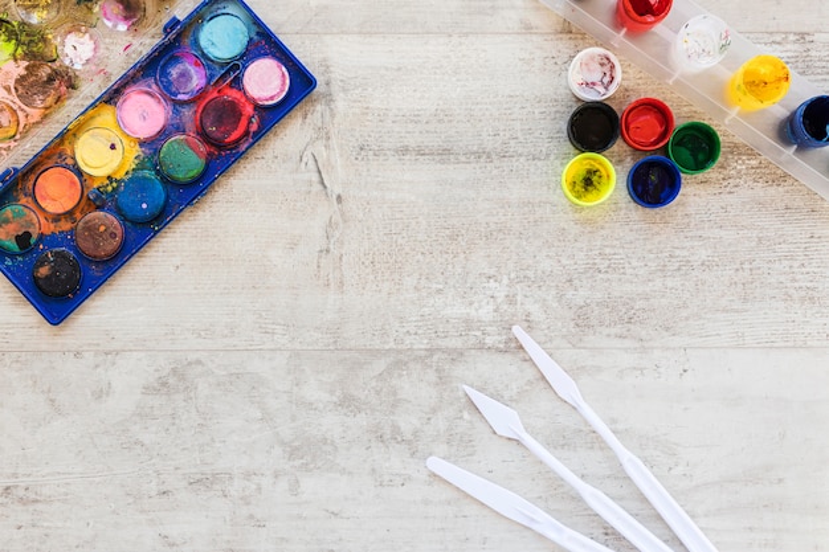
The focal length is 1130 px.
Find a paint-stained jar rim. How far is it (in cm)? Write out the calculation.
Position in the image: (595, 74)
Edges: (571, 90), (617, 58)
Span in pixels = sqrt((617 - 571)^2 + (90 - 58)^2) = 56 px
Physical span ≈ 2.8 cm
Distance from the camera = focal length * physical span / span in pixels = 1130 * 2.8 / 56 = 56.5 cm
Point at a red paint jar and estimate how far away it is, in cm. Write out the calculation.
Position in the image: (646, 123)
Edges: (625, 140), (669, 107)
Span in pixels = sqrt((669 - 625)^2 + (140 - 107)^2) = 55 px
Physical span ≈ 2.7 cm
Distance from the camera = focal length * physical span / span in pixels = 1130 * 2.7 / 55 = 55.5 cm
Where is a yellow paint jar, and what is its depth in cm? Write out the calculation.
Position in the image: (759, 84)
Edges: (729, 99), (788, 68)
Span in pixels = sqrt((788 - 729)^2 + (99 - 68)^2) = 67 px
Physical span ≈ 3.3 cm
Distance from the camera = focal length * physical span / span in pixels = 1130 * 3.3 / 67 = 55.7 cm
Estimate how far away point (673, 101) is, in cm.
57.0
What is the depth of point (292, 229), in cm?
56.7
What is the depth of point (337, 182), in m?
0.57
